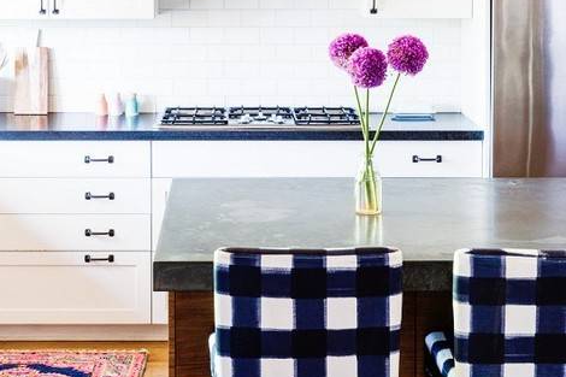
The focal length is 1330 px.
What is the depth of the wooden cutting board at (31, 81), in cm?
626.6
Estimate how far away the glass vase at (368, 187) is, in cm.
378.7
